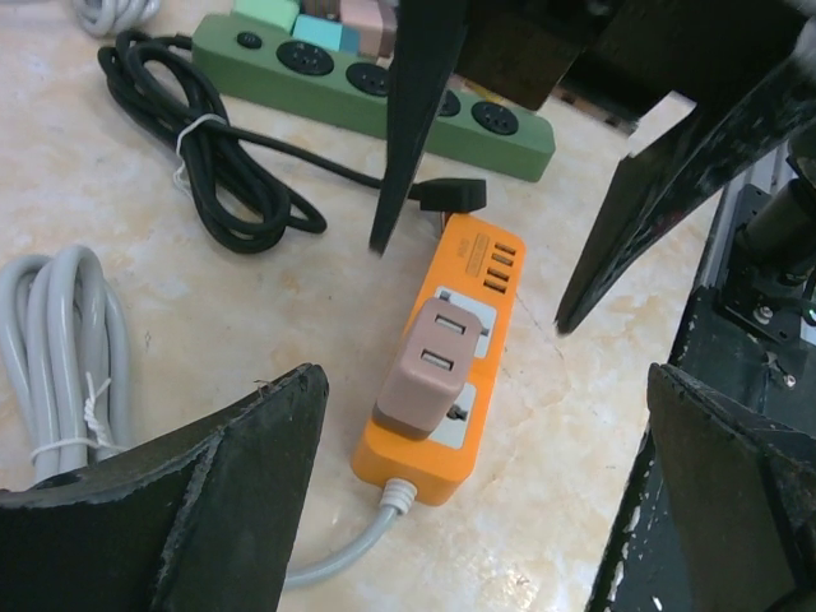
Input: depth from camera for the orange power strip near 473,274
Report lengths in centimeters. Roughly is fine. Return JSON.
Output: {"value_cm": 30}
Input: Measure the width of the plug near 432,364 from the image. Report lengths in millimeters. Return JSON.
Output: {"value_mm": 26}
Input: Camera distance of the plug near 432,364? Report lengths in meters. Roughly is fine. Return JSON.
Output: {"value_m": 0.20}
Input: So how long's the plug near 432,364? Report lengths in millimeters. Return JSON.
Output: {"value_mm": 57}
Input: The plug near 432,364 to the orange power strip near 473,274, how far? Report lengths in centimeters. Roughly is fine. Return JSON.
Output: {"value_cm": 10}
